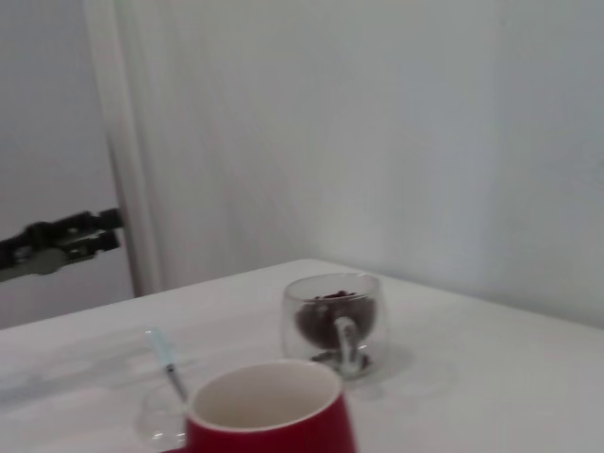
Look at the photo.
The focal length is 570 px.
- I want the depth gap: how far behind the spot at x=431, y=83 is the spot at x=224, y=169?
- Roughly 53.1 centimetres
- Judging from the image, how far is the spot at x=545, y=341 from the spot at x=329, y=248?
- Roughly 46.5 centimetres
- Can you measure the spot at x=224, y=169 to the spot at x=431, y=83?
- Roughly 63.1 centimetres
- Calculate the distance from the spot at x=158, y=230 to the spot at x=319, y=219.
- Roughly 84.5 centimetres
- Tell me the distance from the camera to the spot at x=319, y=219.
- Roughly 97.3 centimetres
- How far does the spot at x=187, y=250 lie from the point of view of this shot?
- Roughly 152.6 centimetres
